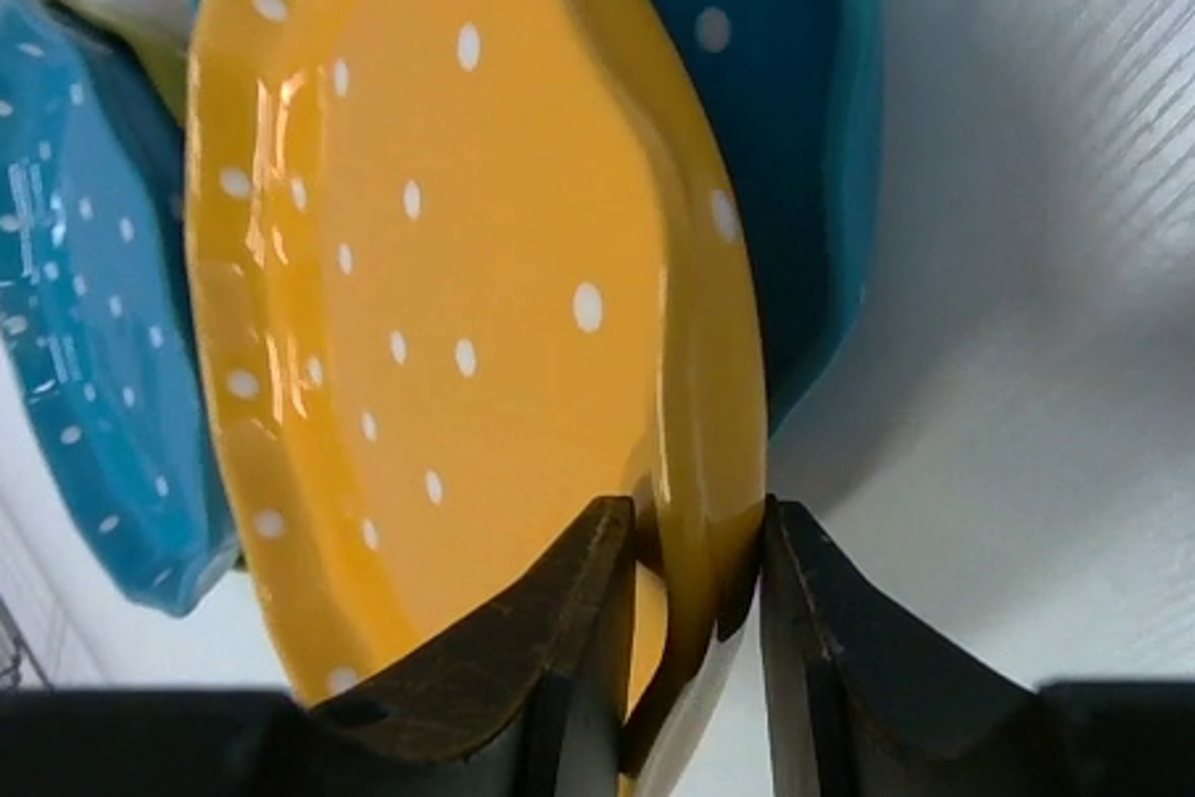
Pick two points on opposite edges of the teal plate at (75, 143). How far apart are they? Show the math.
Physical size ≈ 19.3 cm
Edges: (54, 6), (135, 600)
Apparent size = √((135 − 54)² + (600 − 6)²) = 599 px
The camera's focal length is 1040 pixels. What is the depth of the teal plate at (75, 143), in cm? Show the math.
Depth = focal length × physical size / apparent size = 1040 × 19.3 / 599 = 33.5 cm
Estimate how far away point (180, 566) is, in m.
0.34
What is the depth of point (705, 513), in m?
0.13
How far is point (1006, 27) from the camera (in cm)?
15.1
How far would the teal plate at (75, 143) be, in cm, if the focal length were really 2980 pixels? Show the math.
Depth = focal length × physical size / apparent size = 2980 × 19.3 / 599 = 96.0 cm
